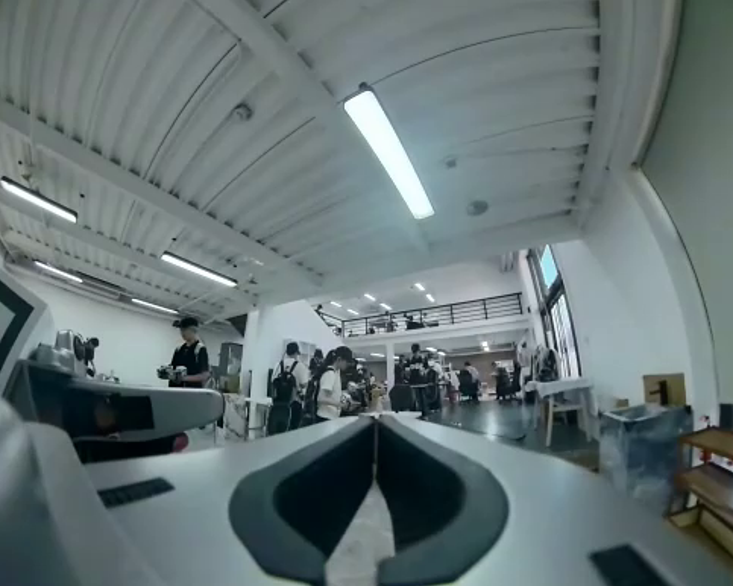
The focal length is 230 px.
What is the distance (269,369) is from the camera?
4024mm

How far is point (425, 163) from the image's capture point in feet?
5.843

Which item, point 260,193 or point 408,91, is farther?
point 260,193

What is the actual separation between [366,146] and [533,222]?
2.110 m

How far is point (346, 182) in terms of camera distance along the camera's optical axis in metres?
2.006

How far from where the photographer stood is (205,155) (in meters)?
1.571

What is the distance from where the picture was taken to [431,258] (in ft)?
9.561

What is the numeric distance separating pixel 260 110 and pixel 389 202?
140.3 cm

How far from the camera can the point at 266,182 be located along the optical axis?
6.395ft

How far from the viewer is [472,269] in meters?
4.499

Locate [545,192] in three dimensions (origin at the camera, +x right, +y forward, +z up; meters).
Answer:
(1.832, 1.900, 1.068)

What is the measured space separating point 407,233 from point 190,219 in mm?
2431

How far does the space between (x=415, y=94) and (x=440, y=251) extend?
1.908 metres

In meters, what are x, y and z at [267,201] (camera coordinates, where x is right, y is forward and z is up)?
(-1.004, 2.172, 0.939)

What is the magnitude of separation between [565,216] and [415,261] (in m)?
1.972

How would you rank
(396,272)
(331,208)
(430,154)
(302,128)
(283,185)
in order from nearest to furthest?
(302,128)
(430,154)
(283,185)
(331,208)
(396,272)

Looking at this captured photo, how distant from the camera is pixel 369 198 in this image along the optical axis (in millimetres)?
2190

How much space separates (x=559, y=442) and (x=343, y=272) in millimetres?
3699

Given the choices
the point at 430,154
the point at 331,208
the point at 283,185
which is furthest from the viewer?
the point at 331,208

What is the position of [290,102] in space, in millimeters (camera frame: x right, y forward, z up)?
(-520, 1279, 1294)

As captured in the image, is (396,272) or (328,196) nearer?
(328,196)

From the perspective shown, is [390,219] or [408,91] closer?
[408,91]

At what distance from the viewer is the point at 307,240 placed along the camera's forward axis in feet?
9.391
